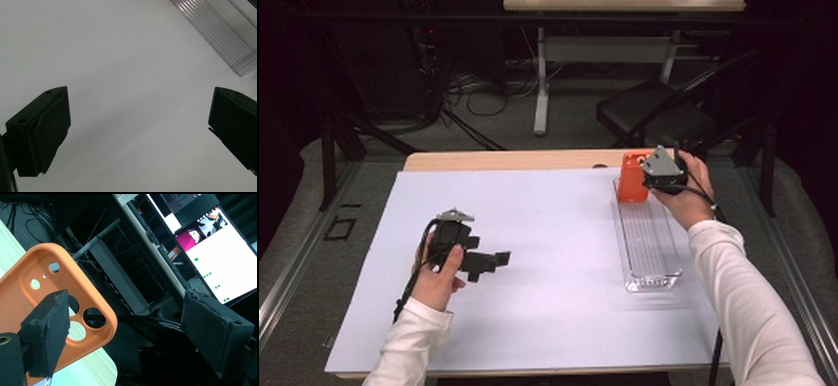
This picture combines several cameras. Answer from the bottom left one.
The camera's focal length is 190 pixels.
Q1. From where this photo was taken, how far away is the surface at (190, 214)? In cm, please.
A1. I'd estimate 133.2 cm.

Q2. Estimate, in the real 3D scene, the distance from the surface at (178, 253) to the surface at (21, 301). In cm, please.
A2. Estimated: 143.3 cm.

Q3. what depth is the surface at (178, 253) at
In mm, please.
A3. Close to 1452 mm.

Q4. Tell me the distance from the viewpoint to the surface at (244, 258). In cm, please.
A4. I'd estimate 129.9 cm.

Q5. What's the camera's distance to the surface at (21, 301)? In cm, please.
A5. The camera is 12.3 cm from the surface at (21, 301).

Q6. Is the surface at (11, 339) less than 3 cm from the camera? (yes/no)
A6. No.

